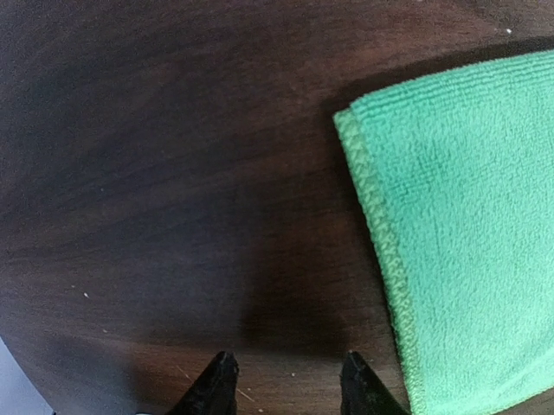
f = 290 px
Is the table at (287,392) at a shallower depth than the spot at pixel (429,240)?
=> no
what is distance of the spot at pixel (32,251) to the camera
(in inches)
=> About 4.3 in from the camera.
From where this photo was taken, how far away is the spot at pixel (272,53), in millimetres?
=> Estimated at 70 mm.
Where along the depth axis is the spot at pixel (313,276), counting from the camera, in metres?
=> Close to 0.088 m.
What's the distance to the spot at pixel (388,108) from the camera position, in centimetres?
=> Close to 6.3 cm.
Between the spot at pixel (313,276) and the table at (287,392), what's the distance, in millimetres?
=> About 60 mm apart.
